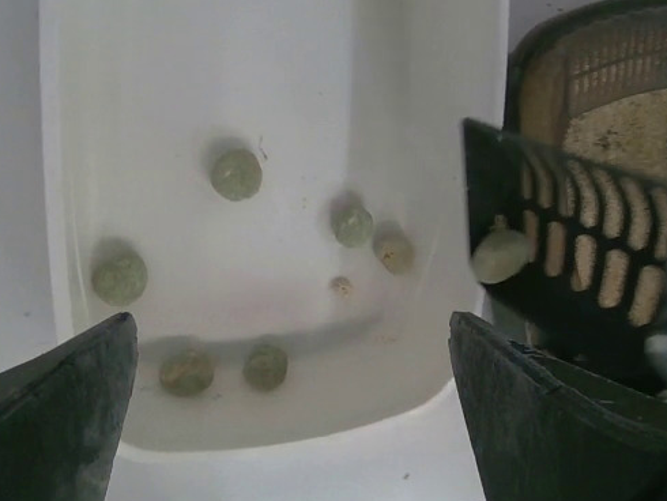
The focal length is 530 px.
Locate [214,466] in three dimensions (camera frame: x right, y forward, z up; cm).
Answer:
(-9.1, 39.6, -16.5)

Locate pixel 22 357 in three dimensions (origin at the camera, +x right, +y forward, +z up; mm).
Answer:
(-199, 324, -68)

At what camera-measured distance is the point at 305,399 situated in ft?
1.253

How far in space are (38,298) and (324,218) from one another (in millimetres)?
203

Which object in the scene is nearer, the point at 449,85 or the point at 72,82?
the point at 72,82

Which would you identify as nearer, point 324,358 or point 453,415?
point 324,358

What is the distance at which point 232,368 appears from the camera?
38.1 cm

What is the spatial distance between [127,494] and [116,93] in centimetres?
27.9

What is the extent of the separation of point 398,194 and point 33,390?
359mm

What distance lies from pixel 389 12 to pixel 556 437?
14.56 inches

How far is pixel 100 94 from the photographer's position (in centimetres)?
31.9

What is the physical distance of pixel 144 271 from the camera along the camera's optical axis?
1.123 ft

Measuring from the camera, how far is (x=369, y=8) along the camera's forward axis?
1.275ft

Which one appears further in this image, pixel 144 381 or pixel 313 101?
pixel 313 101

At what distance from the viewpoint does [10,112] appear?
300mm

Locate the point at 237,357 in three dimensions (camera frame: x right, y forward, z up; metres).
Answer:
(-0.071, 0.386, -0.079)

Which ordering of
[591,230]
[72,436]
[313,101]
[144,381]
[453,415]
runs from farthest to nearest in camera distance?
[453,415] → [313,101] → [144,381] → [591,230] → [72,436]

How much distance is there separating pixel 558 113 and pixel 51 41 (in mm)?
324

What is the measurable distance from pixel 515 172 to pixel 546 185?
0.048ft

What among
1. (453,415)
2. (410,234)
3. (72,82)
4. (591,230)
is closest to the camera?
(591,230)

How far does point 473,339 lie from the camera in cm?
13.2

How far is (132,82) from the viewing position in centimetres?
32.6

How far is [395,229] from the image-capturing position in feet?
1.403
